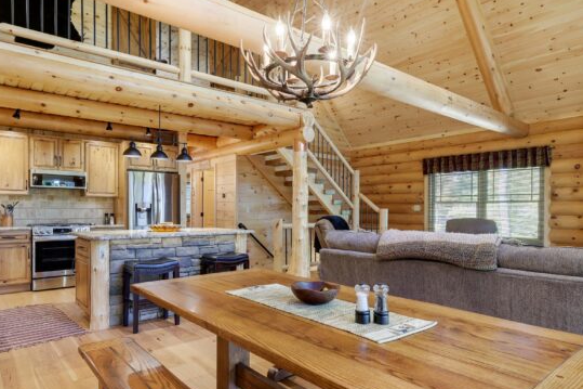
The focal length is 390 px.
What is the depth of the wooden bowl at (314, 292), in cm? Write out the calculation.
Edges: (291, 289), (338, 290)
Real size ≈ 22.4 cm
Size in pixels = sqrt((338 - 291)^2 + (290 - 289)^2) = 47 px
Depth = focal length * real size / size in pixels = 390 * 22.4 / 47 = 185.9 cm
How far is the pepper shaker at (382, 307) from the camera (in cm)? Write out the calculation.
Edges: (381, 284), (381, 325)
Real size ≈ 16.8 cm
Size in pixels = 325 - 284 = 41 px
Depth = focal length * real size / size in pixels = 390 * 16.8 / 41 = 159.8 cm
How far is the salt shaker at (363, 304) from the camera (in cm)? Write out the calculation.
Edges: (362, 283), (363, 324)
Real size ≈ 16.6 cm
Size in pixels = sqrt((363 - 362)^2 + (324 - 283)^2) = 41 px
Depth = focal length * real size / size in pixels = 390 * 16.6 / 41 = 157.9 cm
